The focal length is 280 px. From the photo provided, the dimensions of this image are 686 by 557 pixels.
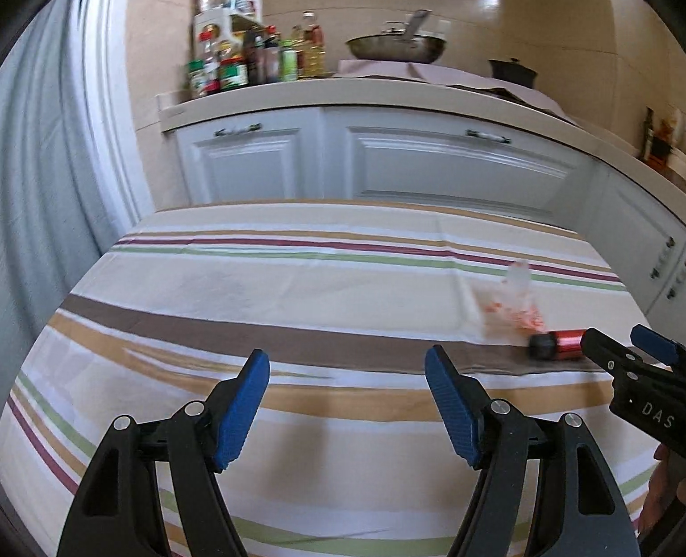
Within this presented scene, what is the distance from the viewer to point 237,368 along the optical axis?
177 mm

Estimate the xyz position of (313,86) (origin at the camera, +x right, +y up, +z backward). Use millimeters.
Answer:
(-66, 414, -481)

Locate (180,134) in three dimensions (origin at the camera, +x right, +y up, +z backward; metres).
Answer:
(-0.418, 0.371, -0.542)

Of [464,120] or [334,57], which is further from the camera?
[334,57]

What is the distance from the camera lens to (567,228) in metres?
0.67

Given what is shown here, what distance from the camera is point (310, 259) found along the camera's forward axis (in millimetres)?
274

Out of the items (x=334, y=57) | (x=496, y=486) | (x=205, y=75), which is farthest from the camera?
(x=334, y=57)

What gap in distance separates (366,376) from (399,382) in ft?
0.07

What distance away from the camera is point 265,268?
0.869 feet

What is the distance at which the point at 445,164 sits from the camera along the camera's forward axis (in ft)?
1.96

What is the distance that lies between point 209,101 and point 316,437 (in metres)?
0.69

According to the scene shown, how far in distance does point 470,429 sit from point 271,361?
148 millimetres

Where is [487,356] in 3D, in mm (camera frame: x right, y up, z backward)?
(109, -59, -181)

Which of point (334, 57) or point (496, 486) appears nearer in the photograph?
point (496, 486)

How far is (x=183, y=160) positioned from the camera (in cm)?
59.2

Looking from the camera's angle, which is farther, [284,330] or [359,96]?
[359,96]

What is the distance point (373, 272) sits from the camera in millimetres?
257

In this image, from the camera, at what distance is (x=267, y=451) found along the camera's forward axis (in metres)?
0.13

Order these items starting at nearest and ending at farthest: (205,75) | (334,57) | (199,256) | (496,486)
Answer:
1. (496,486)
2. (199,256)
3. (205,75)
4. (334,57)

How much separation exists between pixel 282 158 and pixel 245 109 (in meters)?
0.16

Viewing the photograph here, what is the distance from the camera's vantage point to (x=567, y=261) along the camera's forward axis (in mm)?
278

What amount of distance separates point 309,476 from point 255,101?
2.163 ft

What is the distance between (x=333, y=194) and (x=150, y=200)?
46.7cm
